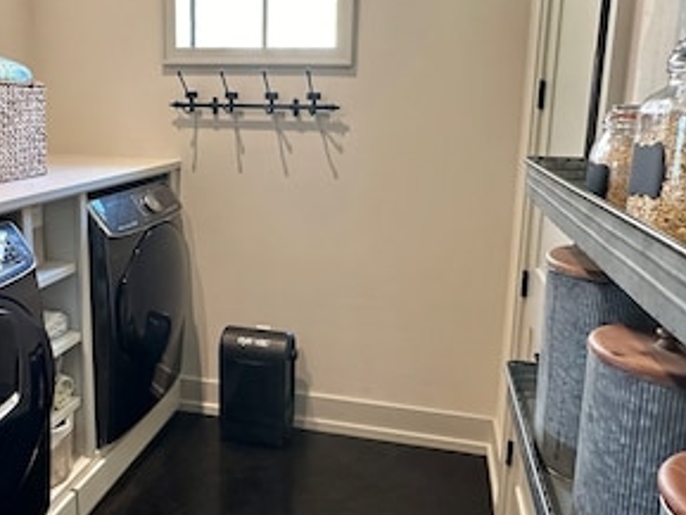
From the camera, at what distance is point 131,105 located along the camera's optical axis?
98.3 inches

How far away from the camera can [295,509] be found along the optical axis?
7.14 ft

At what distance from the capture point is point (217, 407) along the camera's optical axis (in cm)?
274

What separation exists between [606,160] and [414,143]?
1591mm

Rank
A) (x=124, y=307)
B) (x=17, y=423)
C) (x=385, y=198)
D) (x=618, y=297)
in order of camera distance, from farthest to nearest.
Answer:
(x=385, y=198) > (x=124, y=307) > (x=17, y=423) > (x=618, y=297)

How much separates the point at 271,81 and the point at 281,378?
1.17 meters

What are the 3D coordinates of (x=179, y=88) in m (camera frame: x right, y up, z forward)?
(-0.69, 0.70, 2.46)

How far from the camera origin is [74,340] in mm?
1875

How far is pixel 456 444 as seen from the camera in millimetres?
2634

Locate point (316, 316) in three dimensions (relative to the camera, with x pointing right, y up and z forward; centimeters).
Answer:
(-13, -24, 262)

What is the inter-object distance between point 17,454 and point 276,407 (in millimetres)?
1131

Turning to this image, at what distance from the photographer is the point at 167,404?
2616mm

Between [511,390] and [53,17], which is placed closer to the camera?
[511,390]

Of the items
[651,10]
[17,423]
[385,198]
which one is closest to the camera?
[651,10]

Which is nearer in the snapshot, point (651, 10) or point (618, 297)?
point (618, 297)

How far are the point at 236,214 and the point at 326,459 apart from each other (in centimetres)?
104

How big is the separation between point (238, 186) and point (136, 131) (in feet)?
1.65

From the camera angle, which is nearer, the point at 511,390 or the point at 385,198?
the point at 511,390

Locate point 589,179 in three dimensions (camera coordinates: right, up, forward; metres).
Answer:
(0.32, 0.11, 0.87)

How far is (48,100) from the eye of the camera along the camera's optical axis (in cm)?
255

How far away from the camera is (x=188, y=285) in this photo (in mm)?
2596

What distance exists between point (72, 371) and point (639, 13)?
1815mm

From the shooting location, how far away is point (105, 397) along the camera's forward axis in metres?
2.03
